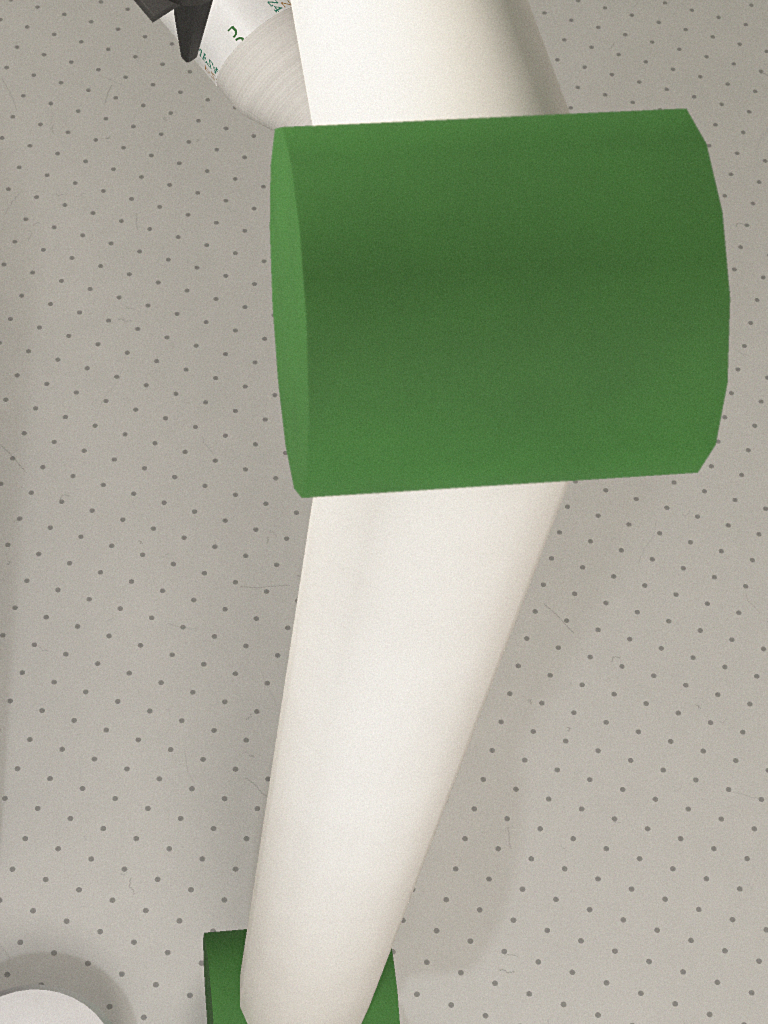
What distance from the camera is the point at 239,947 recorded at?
41.70 inches

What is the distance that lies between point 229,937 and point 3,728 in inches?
9.82

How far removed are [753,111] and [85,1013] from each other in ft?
2.28

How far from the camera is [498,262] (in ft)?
1.48

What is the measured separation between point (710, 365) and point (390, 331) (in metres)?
0.06

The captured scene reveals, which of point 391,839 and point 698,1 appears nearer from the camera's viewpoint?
point 391,839

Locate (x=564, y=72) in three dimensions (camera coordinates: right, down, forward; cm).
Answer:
(10.9, -26.6, 152.9)

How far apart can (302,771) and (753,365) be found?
0.77 meters

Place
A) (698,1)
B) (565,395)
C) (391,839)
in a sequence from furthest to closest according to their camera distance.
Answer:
(698,1)
(391,839)
(565,395)

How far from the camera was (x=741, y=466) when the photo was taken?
1.39 m

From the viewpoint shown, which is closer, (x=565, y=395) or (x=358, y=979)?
(x=565, y=395)

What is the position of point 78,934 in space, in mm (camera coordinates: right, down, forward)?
(-147, 203, 1216)

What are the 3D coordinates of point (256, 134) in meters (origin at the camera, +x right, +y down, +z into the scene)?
(-0.075, -0.222, 1.487)

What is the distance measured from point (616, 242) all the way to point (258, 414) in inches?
36.78

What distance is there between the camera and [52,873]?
4.040ft

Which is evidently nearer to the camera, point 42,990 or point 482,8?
point 482,8

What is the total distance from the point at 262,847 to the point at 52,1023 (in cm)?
35.5

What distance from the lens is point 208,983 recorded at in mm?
1064

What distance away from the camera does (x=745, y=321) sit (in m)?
1.44

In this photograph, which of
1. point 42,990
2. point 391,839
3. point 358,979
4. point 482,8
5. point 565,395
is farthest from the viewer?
point 42,990

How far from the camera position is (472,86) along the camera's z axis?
504 millimetres

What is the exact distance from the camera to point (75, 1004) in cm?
116.0

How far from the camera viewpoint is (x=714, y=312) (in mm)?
456
